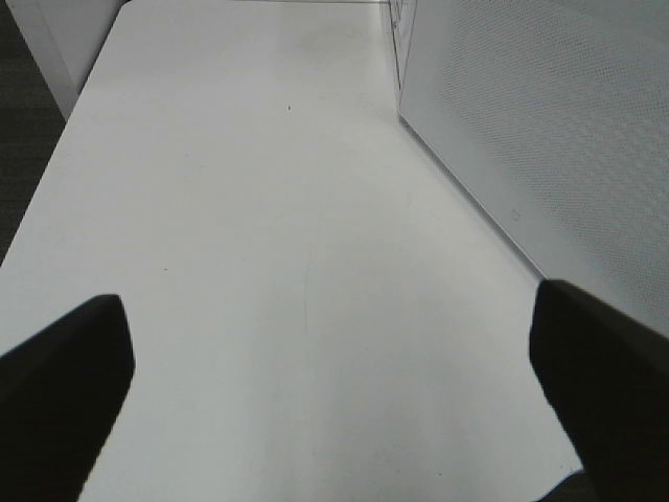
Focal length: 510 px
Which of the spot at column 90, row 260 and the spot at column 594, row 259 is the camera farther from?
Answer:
The spot at column 90, row 260
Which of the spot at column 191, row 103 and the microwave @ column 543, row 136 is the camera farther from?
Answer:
The spot at column 191, row 103
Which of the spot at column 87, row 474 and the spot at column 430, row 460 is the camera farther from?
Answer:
The spot at column 430, row 460
